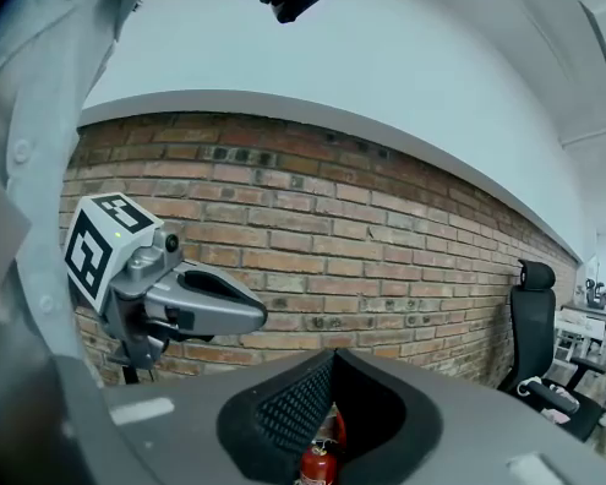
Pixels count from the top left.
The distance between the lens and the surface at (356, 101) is 0.42 metres.
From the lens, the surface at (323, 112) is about 0.45 metres away.
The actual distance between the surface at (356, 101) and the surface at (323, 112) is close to 0.09 metres.
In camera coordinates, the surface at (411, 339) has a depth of 0.56 metres.
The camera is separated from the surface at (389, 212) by 0.58 metres.
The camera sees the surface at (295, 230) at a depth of 0.54 metres.
